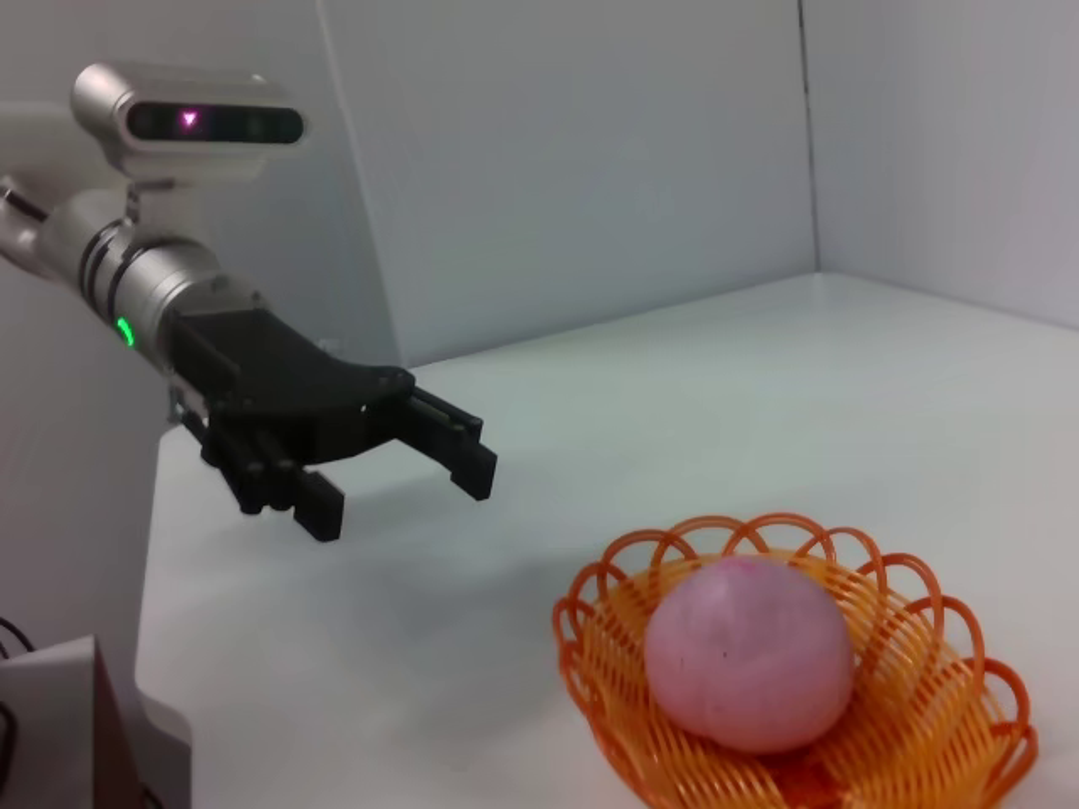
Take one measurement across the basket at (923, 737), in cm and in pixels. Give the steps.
Actual size ≈ 12.7 cm
Edges: (560, 661), (997, 661)
Apparent size = 997 − 560 = 437 px
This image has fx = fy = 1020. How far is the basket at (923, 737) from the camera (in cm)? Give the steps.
Depth = focal length × actual size ÷ apparent size = 1020 × 12.7 ÷ 437 = 29.6 cm
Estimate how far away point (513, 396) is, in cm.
73.6
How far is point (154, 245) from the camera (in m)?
0.452
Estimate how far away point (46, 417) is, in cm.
94.5
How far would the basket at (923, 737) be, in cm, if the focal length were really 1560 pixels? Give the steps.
Depth = focal length × actual size ÷ apparent size = 1560 × 12.7 ÷ 437 = 45.3 cm
